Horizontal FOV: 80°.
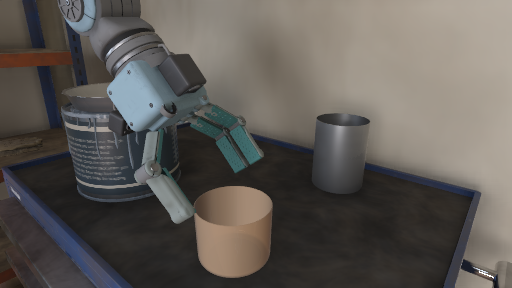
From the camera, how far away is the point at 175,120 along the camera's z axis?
0.330 meters

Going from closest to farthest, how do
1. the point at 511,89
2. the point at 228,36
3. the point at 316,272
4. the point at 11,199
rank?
the point at 316,272 < the point at 511,89 < the point at 11,199 < the point at 228,36

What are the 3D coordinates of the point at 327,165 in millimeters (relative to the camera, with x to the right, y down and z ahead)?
(112, 34, 480)

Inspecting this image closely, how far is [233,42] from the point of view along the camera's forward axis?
0.742 metres

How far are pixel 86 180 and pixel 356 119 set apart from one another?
1.436 feet

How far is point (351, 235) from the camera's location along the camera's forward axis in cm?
38.5

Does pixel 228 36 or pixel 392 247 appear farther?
pixel 228 36

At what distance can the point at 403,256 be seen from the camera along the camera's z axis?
34.8 centimetres

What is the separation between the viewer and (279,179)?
1.758ft

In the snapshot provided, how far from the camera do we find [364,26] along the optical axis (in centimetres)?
53.8

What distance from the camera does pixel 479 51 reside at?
444mm

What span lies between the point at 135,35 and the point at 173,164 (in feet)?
0.841

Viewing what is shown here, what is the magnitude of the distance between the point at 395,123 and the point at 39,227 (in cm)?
59.8

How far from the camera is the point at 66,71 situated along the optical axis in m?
1.406

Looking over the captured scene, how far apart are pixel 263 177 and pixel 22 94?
1.287 meters

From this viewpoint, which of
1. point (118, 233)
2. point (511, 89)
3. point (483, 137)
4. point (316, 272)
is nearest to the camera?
point (316, 272)

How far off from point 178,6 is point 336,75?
1.656ft

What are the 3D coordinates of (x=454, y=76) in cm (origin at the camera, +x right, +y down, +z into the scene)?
(30.6, -10.4, 47.1)

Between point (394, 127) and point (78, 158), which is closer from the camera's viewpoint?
point (78, 158)

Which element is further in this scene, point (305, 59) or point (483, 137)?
point (305, 59)

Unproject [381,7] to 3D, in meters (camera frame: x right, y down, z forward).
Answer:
(0.211, -0.229, 0.513)

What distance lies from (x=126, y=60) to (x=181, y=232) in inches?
8.56

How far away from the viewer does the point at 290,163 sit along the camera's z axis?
0.605m
